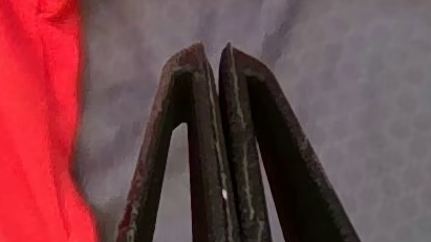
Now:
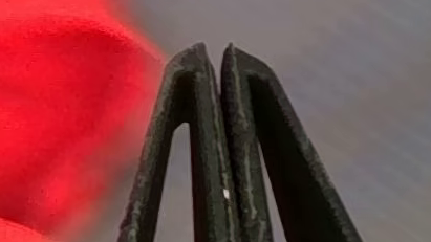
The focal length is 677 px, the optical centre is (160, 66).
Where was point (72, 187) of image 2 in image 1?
out of view
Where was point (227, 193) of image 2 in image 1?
on the gripper
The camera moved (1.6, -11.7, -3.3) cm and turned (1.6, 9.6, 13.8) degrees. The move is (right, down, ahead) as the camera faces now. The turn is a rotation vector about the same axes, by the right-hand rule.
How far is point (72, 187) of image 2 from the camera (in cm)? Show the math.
Match in image 1: out of view, so can't triangulate
Estimated depth ≈ 23.2 cm
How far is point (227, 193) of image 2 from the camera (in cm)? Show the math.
Match in image 1: it moves with the camera, so can't triangulate
Estimated depth ≈ 9.5 cm
